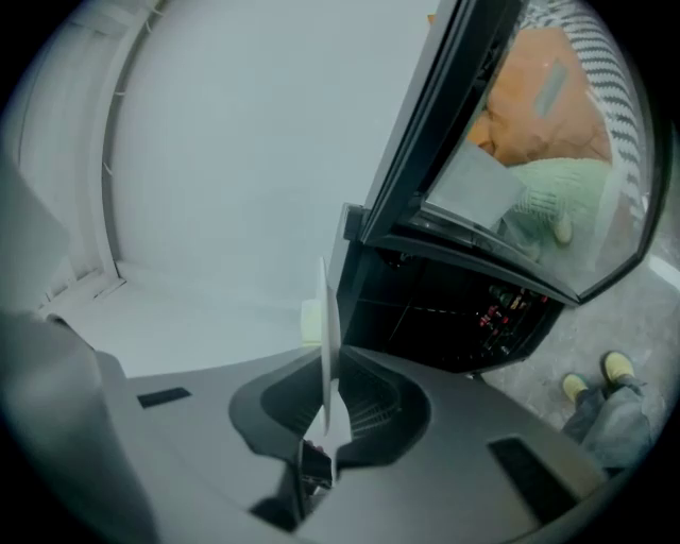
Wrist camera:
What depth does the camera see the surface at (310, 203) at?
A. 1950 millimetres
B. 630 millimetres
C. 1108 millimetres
B
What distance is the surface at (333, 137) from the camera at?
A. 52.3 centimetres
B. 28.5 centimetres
A
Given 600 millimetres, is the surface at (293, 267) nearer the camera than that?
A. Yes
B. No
B
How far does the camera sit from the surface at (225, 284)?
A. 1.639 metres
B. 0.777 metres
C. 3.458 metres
B
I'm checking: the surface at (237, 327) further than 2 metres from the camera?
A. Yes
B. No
B
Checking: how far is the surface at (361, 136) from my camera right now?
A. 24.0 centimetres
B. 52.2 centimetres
B
